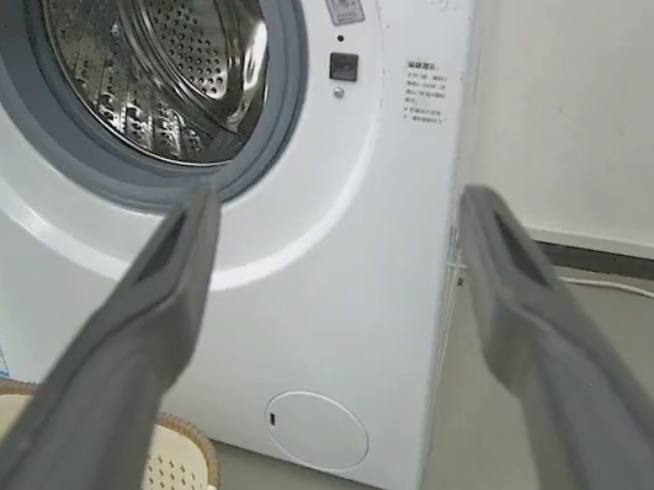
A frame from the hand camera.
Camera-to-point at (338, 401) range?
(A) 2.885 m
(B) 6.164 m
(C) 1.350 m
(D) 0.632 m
D
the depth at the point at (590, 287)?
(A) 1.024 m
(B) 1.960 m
A
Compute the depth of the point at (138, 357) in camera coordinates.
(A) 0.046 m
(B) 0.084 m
B
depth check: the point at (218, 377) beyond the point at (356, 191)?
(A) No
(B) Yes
B
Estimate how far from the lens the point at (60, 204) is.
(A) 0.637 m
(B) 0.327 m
A
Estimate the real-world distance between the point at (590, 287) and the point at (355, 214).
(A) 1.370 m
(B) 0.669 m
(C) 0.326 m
B
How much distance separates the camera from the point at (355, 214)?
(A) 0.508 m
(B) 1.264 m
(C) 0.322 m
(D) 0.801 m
A
